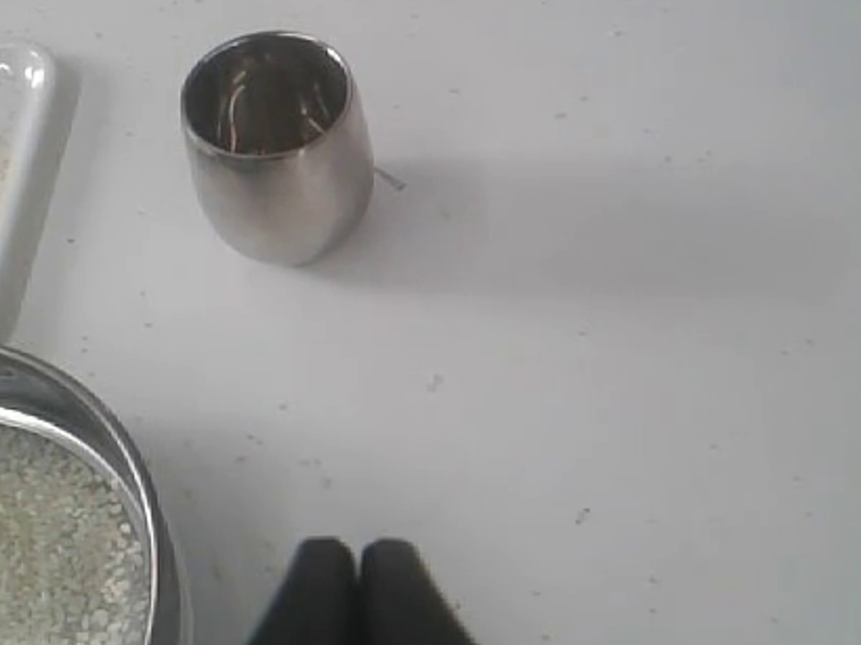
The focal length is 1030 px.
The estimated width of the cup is 7 cm.
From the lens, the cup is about 44 cm away.
